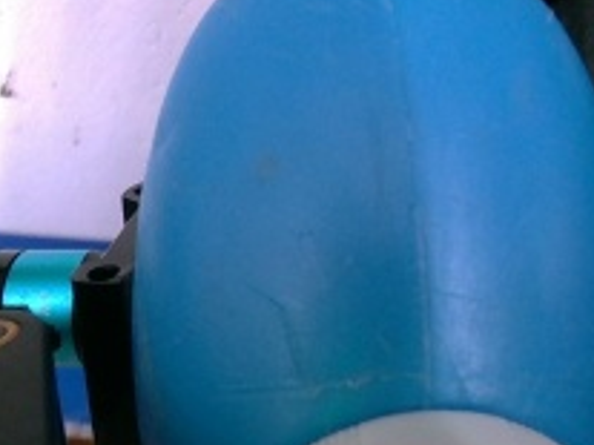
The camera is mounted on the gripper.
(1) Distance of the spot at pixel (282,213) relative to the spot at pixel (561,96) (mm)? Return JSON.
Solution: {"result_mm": 38}
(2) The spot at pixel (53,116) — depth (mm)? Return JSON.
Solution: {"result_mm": 332}
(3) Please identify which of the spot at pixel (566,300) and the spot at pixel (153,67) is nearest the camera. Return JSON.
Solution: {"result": "spot at pixel (566,300)"}
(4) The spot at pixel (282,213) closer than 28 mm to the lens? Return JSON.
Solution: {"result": false}
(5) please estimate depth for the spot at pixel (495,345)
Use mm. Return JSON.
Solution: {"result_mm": 64}
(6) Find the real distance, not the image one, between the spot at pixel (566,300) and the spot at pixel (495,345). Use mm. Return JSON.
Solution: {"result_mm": 11}
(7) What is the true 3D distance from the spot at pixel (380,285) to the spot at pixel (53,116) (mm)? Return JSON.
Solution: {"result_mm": 308}
